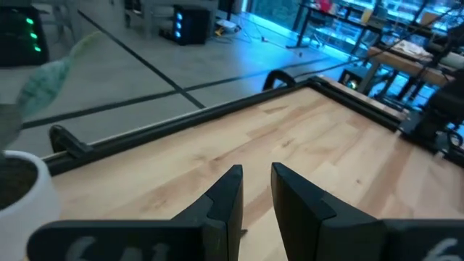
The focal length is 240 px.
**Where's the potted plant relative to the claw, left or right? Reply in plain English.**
Left, that's it.

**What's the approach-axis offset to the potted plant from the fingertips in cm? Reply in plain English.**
8.6 centimeters.

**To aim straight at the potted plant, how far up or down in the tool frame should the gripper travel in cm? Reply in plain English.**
Around 7.8 centimeters down, I think.

